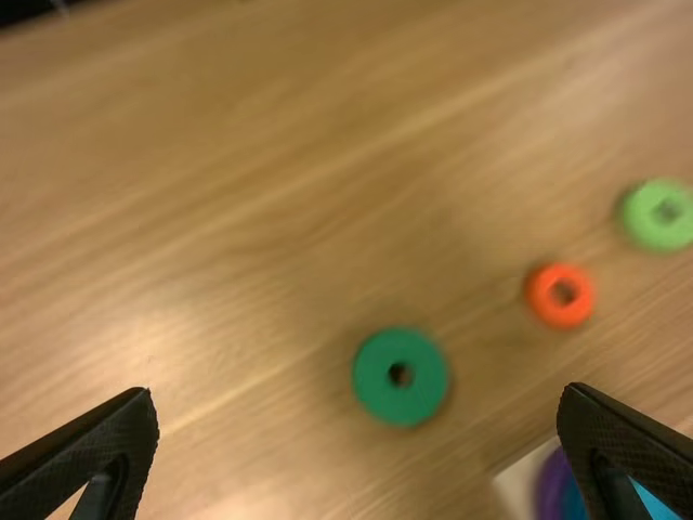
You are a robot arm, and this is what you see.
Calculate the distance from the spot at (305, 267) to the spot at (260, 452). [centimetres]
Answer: Approx. 11.7 cm
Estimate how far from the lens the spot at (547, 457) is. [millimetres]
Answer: Approx. 233 mm
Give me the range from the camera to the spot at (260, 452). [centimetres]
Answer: Approx. 24.8 cm
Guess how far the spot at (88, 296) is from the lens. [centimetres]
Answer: Approx. 27.1 cm
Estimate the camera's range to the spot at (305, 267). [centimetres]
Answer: Approx. 28.4 cm
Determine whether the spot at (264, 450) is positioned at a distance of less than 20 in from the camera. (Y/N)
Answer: Y
